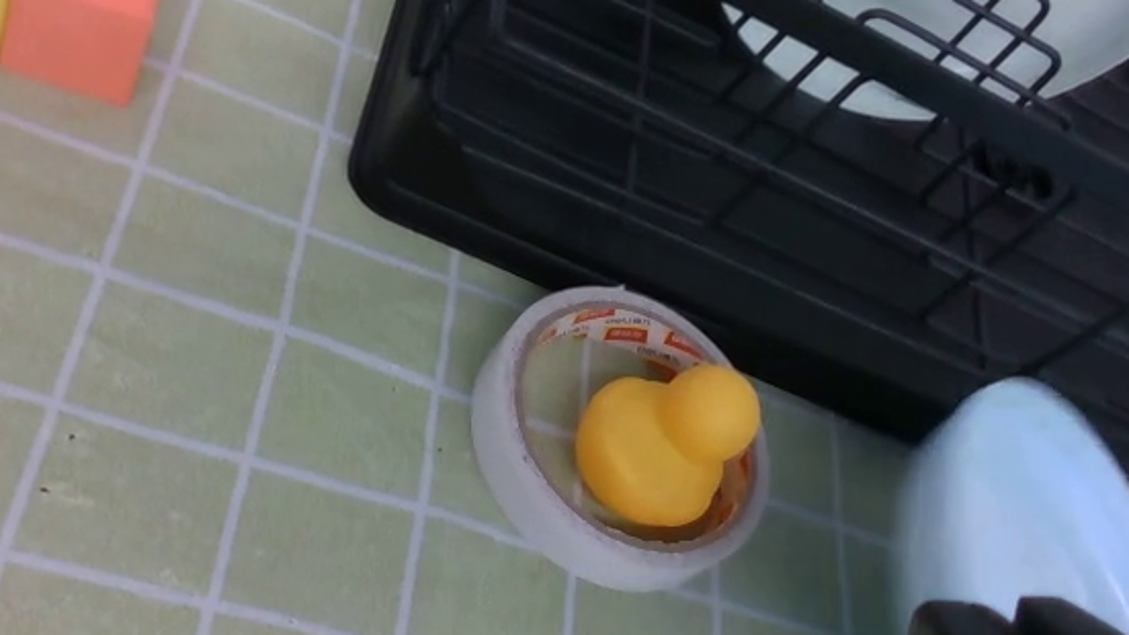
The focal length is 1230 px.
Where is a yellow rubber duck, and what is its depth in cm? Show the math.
Pixel: (654, 445)
Endpoints: (613, 508), (708, 365)
Size in the image = sqrt((708 - 613)^2 + (508 - 365)^2) = 172 px
Real size ≈ 5.0 cm
Depth = focal length * real size / size in the image = 1230 * 5.0 / 172 = 35.8 cm
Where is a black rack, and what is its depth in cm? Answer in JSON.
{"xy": [572, 121], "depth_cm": 41.0}
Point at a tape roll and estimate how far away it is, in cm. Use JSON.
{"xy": [554, 515], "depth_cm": 33.7}
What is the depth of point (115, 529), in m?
0.297
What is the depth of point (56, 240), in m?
0.330
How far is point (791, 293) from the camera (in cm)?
41.5
